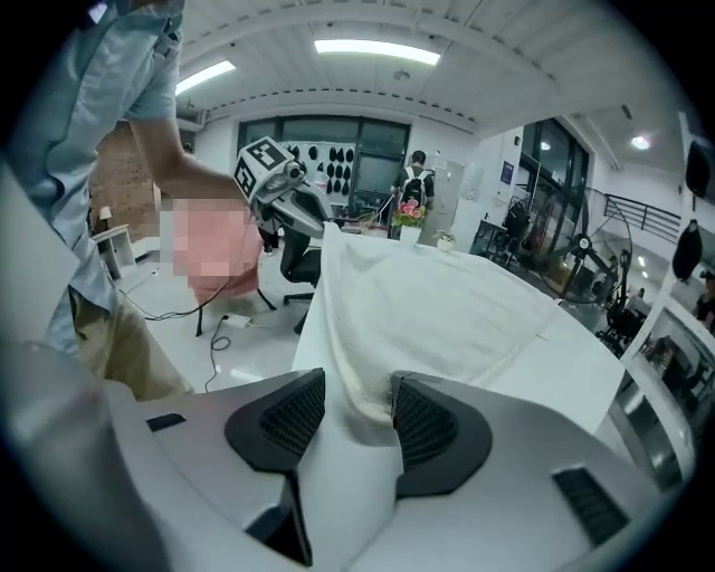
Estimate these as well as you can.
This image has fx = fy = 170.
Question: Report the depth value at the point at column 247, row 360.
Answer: 34.1 inches

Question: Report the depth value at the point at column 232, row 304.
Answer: 49.4 inches

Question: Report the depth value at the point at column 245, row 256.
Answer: 40.7 inches

